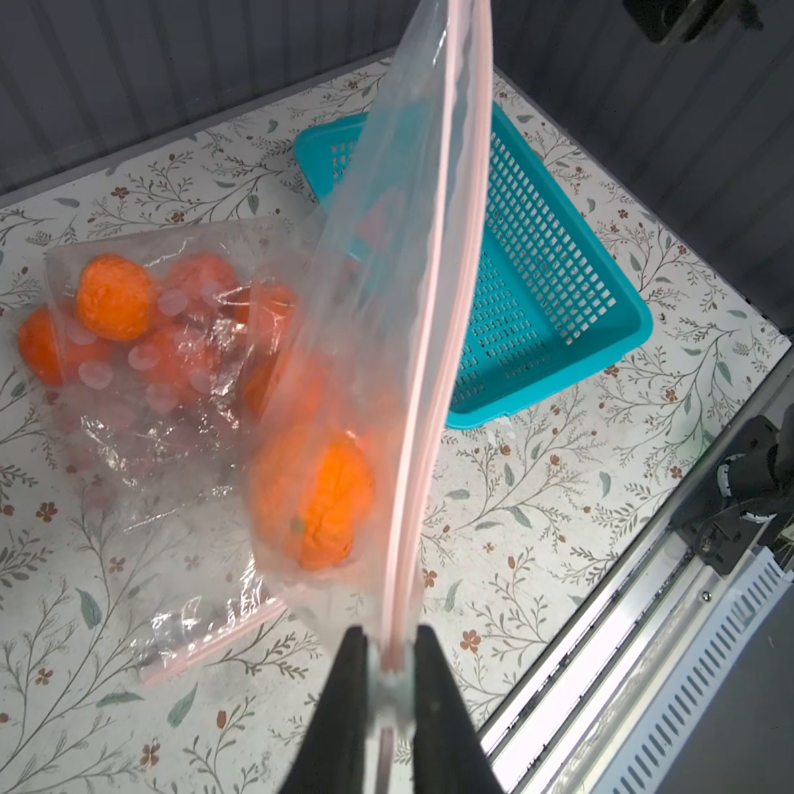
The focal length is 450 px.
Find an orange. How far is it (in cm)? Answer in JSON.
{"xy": [116, 288], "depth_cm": 35.7}
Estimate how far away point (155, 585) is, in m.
0.387
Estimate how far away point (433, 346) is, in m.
0.075
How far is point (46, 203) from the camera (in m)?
0.517
